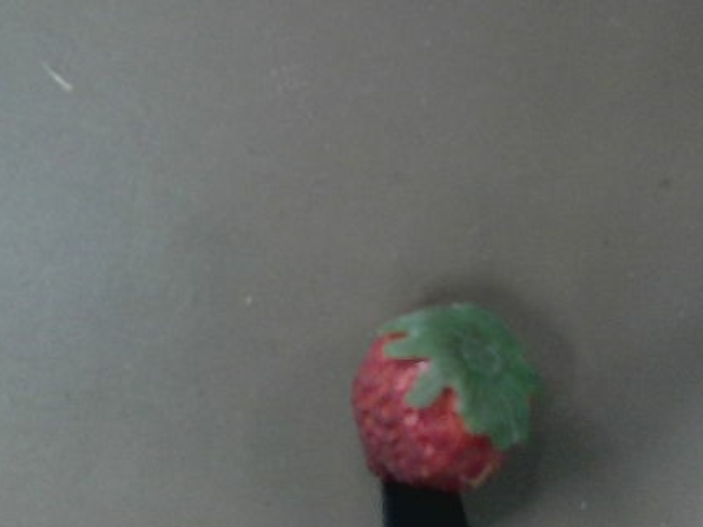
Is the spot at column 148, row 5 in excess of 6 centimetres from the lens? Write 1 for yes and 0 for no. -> 1
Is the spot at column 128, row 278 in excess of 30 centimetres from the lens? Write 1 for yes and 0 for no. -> 0
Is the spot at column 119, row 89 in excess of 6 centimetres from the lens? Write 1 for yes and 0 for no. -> 1
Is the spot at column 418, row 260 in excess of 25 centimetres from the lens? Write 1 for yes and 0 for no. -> 0
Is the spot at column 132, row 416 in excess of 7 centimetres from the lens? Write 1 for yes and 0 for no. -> 1
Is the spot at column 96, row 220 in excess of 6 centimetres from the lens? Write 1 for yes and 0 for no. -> 1
